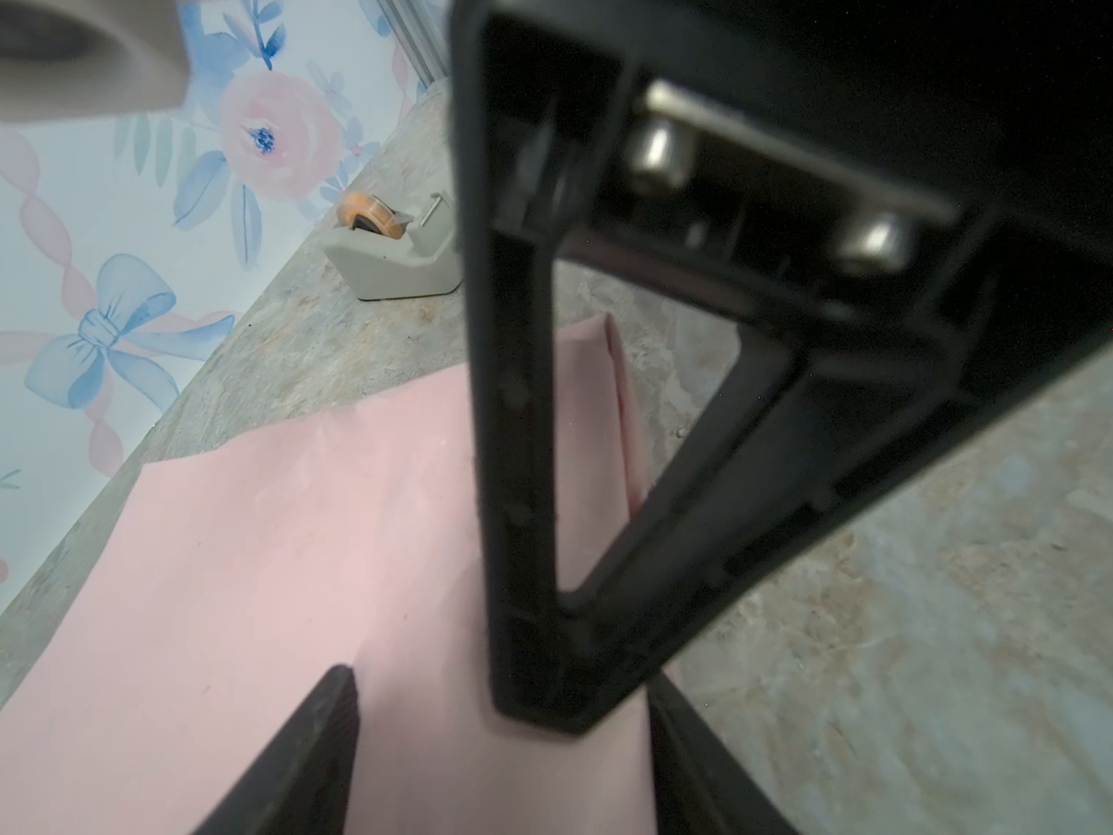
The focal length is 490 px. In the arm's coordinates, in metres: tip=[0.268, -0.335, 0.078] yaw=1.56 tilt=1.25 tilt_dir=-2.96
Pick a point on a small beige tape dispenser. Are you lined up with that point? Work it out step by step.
Small beige tape dispenser: pixel (393, 252)
Going straight down, the gripper lands at: (496, 693)
Offset right in the image ≈ -0.094 m
Offset up in the image ≈ 0.268 m
Image right, in the arm's axes = (cos(yaw), sin(yaw)) = (cos(1.56), sin(1.56)) = (0.011, 1.000)
Image up, in the arm's axes = (-sin(yaw), cos(yaw)) = (-1.000, 0.011)
Move = offset right × image right + offset up × image up = -0.094 × (0.011, 1.000) + 0.268 × (-1.000, 0.011) = (-0.269, -0.091) m
New position = tip + move = (0.268, -0.335) + (-0.269, -0.091) = (-0.001, -0.426) m
Length of the move = √((-0.269)² + (-0.091)²) = 0.284 m
Lined up (within 0.02 m)? 0.284 ≥ 0.02, so no
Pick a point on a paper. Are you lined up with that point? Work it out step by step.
Paper: pixel (292, 556)
Going straight down, the gripper lands at: (496, 693)
Offset right in the image ≈ -0.058 m
Offset up in the image ≈ 0.037 m
Image right, in the arm's axes = (cos(yaw), sin(yaw)) = (cos(1.56), sin(1.56)) = (0.011, 1.000)
Image up, in the arm's axes = (-sin(yaw), cos(yaw)) = (-1.000, 0.011)
Move = offset right × image right + offset up × image up = -0.058 × (0.011, 1.000) + 0.037 × (-1.000, 0.011) = (-0.038, -0.058) m
New position = tip + move = (0.268, -0.335) + (-0.038, -0.058) = (0.230, -0.393) m
Length of the move = √((-0.038)² + (-0.058)²) = 0.069 m
Lined up (within 0.02 m)? 0.069 ≥ 0.02, so no
